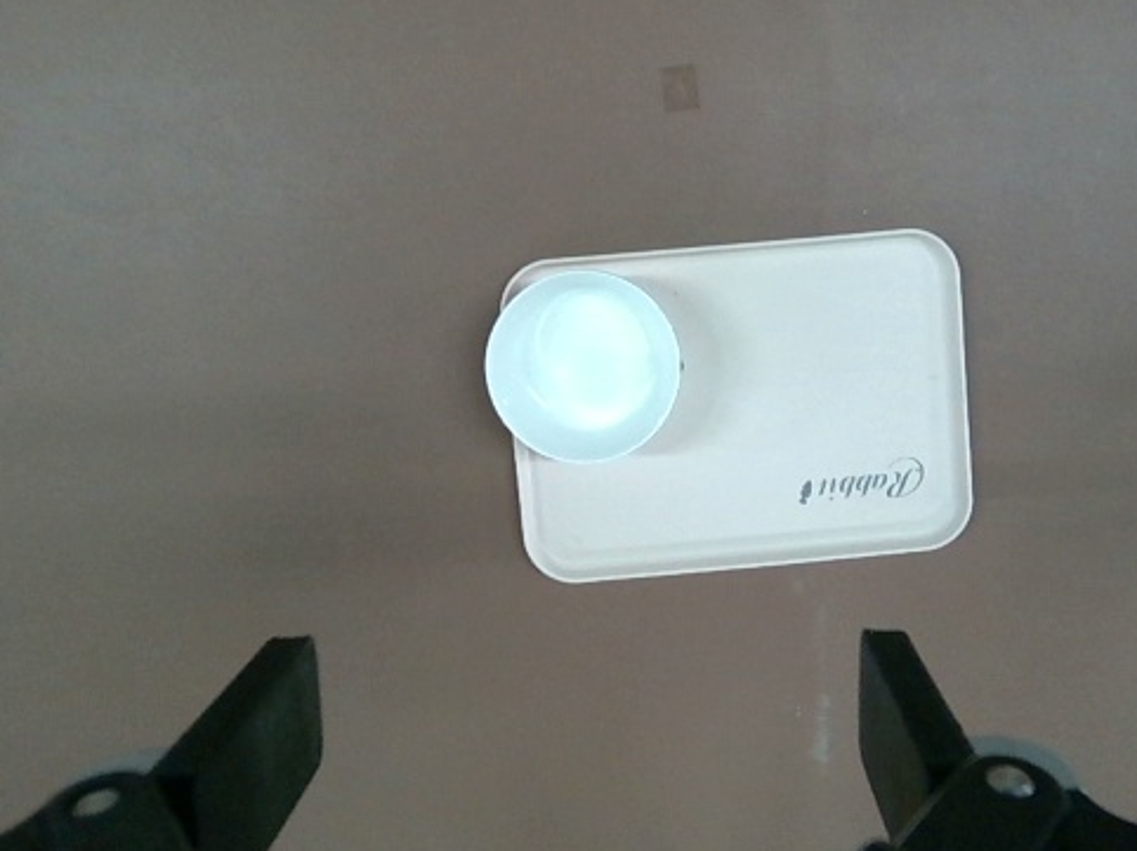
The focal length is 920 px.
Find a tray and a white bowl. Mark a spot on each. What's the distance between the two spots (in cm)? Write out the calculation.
Tray: pixel (831, 439), depth ≈ 62.0 cm
White bowl: pixel (581, 361), depth ≈ 59.4 cm
Difference in the image plane ≈ 17.6 cm
Depth difference = 62.0 - 59.4 = 2.6 cm
Straight-line distance = √(difference in the image plane² + depth difference²) = √(17.6² + 2.6²) = 17.8 cm
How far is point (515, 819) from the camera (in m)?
0.64
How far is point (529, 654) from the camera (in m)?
0.63
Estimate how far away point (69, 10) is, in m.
0.59
